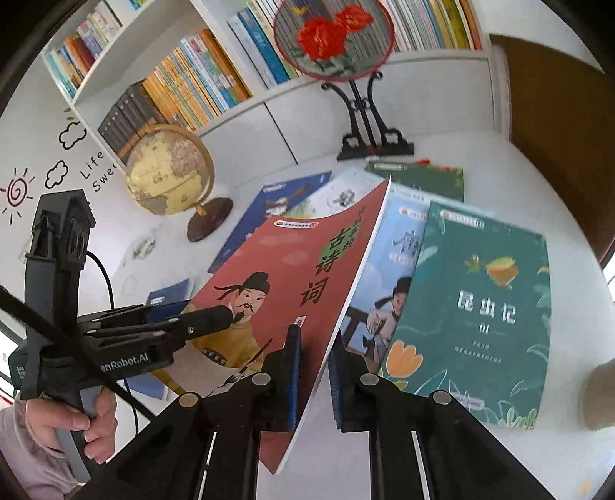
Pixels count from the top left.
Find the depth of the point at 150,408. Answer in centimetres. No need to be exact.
27 centimetres

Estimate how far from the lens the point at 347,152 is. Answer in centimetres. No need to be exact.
43 centimetres

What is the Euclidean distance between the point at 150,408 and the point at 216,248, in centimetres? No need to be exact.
33 centimetres

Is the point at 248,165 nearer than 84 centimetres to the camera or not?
yep

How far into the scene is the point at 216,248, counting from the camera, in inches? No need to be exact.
17 inches

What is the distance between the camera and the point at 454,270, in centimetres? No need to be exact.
21 centimetres

